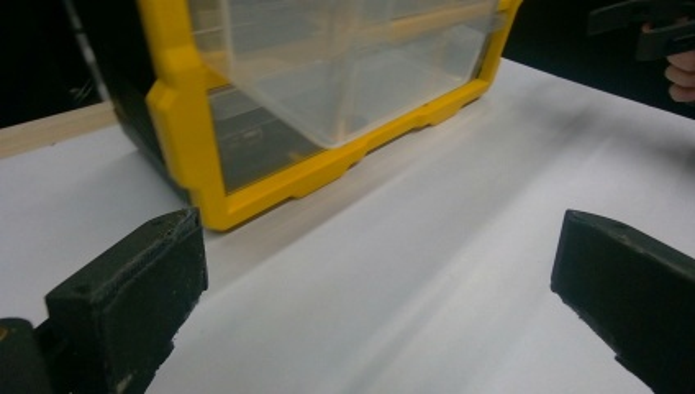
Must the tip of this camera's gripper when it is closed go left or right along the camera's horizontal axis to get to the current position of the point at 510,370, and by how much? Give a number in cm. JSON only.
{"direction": "right", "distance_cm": 8.5}

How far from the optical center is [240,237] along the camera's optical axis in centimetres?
25.9

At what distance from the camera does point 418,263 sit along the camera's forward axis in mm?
256

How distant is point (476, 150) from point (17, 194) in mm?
406

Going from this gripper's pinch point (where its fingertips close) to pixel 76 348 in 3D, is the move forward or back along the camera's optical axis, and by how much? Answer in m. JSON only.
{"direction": "back", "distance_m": 0.060}

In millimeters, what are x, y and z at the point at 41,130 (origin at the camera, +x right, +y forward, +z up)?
(-315, 363, 69)

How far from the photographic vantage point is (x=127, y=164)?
30.8 centimetres

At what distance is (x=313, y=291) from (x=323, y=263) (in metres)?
0.02

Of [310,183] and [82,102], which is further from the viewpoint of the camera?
[82,102]

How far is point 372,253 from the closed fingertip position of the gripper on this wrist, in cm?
15.0

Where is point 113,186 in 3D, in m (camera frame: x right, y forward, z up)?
(-0.190, 0.287, 0.009)

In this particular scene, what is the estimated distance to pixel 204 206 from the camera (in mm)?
227

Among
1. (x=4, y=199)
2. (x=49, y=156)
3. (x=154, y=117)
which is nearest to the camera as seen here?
(x=154, y=117)

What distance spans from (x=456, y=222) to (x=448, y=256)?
39 millimetres

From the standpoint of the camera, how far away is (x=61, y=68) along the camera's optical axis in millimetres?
1354

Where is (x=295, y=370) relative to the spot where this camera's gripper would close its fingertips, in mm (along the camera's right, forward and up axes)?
(-38, 81, -87)

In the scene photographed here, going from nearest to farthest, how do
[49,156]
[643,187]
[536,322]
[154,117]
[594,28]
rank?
[154,117] < [536,322] < [49,156] < [643,187] < [594,28]

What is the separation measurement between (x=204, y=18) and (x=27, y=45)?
1387 mm

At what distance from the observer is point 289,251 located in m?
0.25

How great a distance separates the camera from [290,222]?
275 mm

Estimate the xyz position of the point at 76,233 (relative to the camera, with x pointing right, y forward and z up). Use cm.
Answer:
(-19.2, 24.9, -2.6)

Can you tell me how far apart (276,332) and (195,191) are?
0.321 ft

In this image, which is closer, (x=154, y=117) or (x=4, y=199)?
(x=154, y=117)

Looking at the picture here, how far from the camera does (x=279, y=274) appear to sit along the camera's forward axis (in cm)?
23.9

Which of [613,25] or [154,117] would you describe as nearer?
[154,117]

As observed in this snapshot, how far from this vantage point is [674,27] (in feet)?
0.94

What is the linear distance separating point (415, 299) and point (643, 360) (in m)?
0.17
